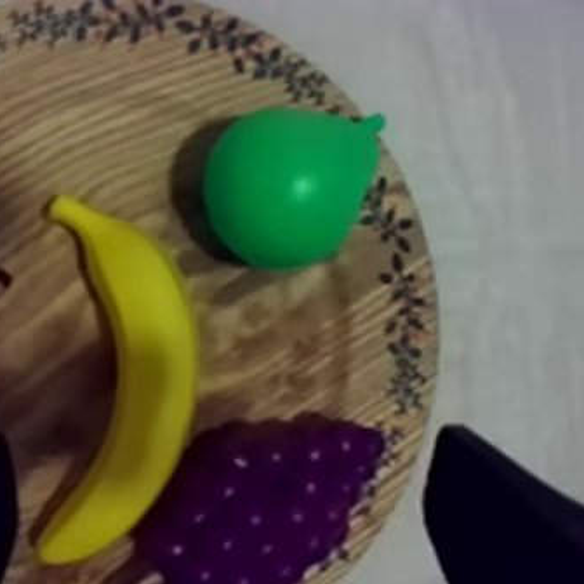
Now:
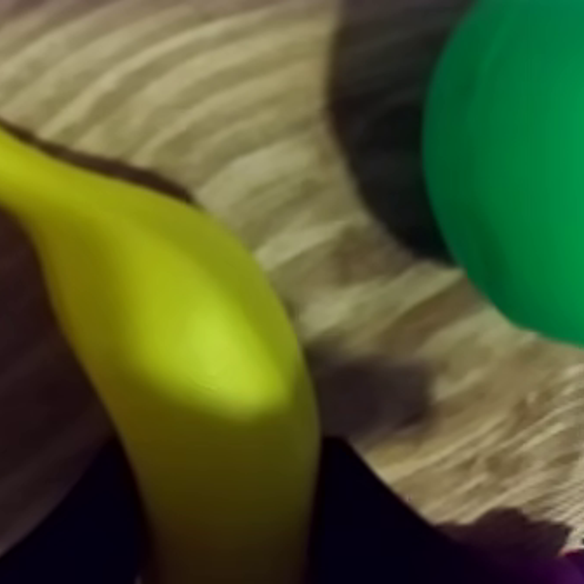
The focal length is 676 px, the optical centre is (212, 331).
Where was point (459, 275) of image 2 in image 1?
[243, 271]
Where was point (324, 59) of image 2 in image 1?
[167, 179]
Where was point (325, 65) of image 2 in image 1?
[168, 181]
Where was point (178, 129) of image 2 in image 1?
[111, 208]
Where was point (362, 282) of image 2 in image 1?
[195, 274]
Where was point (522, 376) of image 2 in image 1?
[295, 327]
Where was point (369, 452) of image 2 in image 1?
[214, 364]
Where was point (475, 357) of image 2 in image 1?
[262, 313]
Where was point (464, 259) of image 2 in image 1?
[225, 238]
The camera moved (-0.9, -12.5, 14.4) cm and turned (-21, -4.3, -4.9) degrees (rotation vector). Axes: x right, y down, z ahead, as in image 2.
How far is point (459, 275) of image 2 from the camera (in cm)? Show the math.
Same point in image 1: (243, 271)
Lens distortion: too large to triangulate
Estimated depth ~ 14.0 cm
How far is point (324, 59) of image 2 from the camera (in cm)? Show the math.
Same point in image 1: (167, 179)
Lens distortion: too large to triangulate
Estimated depth ~ 11.4 cm
